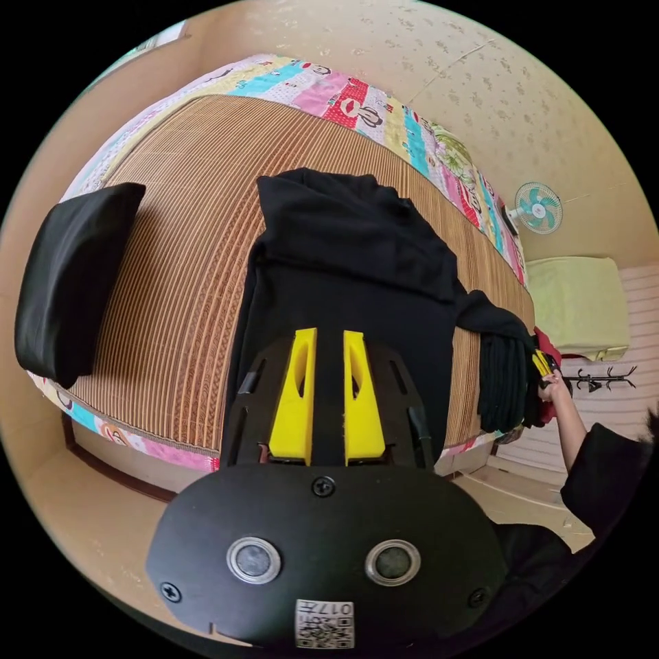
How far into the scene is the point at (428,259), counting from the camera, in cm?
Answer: 40.1 cm.
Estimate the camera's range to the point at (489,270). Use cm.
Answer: 61.6 cm.
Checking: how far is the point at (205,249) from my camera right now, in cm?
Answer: 25.0 cm.
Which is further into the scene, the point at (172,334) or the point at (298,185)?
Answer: The point at (298,185).
